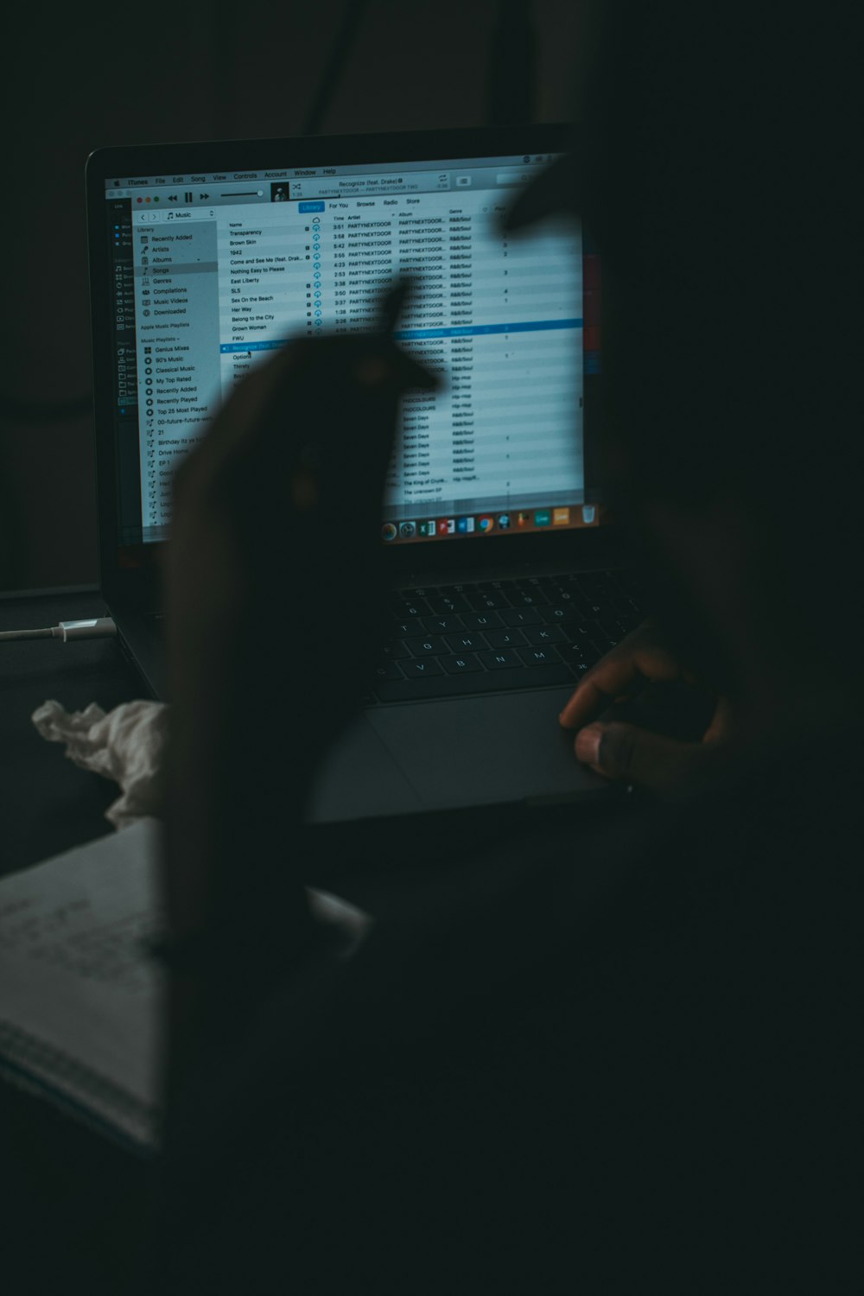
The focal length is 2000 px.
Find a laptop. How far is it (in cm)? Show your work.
Position in the image: (454, 442)
Edges: (238, 142), (563, 800)
Apparent size = √((563 - 238)² + (800 - 142)²) = 734 px
Physical size ≈ 36.2 cm
Depth = focal length × physical size / apparent size = 2000 × 36.2 / 734 = 98.6 cm
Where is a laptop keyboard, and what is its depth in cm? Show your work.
Position in the image: (501, 634)
Edges: (380, 660), (638, 606)
Apparent size = √((638 - 380)² + (660 - 606)²) = 264 px
Physical size ≈ 12.7 cm
Depth = focal length × physical size / apparent size = 2000 × 12.7 / 264 = 96.2 cm
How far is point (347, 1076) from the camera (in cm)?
58.3
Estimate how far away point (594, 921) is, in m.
0.574
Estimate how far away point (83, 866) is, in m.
0.747
